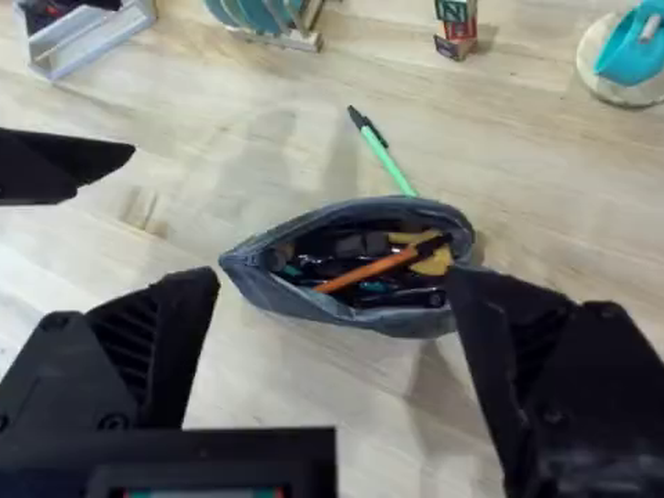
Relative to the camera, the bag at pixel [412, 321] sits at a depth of three hundred ninety-one millimetres.
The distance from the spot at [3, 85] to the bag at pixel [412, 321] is seven hundred twenty millimetres.
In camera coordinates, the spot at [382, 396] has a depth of four hundred fifty-six millimetres.
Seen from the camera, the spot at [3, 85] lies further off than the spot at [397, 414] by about two hundred ninety-eight millimetres.
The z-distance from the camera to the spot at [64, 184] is two hundred ninety-seven millimetres.
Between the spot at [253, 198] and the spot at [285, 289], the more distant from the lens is the spot at [253, 198].
